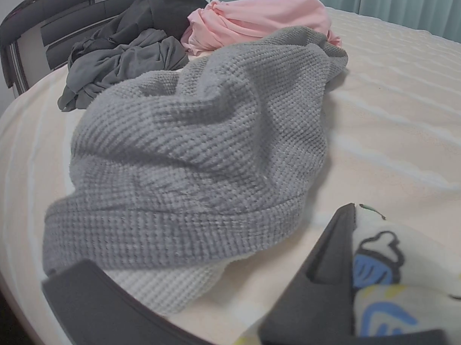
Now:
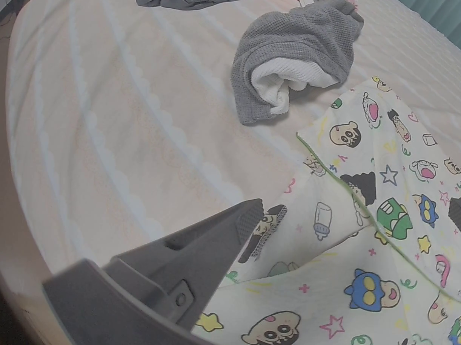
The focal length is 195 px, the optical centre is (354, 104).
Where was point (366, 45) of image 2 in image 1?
[359, 88]
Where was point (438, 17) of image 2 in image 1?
[451, 28]
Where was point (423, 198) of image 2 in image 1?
out of view
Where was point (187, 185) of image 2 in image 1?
out of view
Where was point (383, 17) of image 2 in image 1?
[383, 44]
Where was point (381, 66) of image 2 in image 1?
[391, 118]
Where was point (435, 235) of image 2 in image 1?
out of view
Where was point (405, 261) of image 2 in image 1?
out of view
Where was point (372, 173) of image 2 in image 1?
out of view
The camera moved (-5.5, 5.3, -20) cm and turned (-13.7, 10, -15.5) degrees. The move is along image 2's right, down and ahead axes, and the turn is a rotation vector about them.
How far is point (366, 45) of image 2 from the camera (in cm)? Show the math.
Same point in image 1: (359, 88)
Lens distortion: small
Corrected for the turn = (359, 88) rotated by (13.7, -10, 15.5) degrees = (335, 37)
Shift in x = 335 - 366 = -31 px
Pixels from centre = 335 - 354 = -19 px
Depth = (focal length * move right - pixels from centre * move ahead) / shift = (195 * (-5.5) - (-19) * (-20)) / (-31) = (-1072.5 - 380) / (-31) = -1452.5 / (-31) = 46.9 cm
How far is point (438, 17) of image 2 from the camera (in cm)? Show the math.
Same point in image 1: (451, 28)
Lens distortion: too large to triangulate
Estimated depth ≈ 127.1 cm
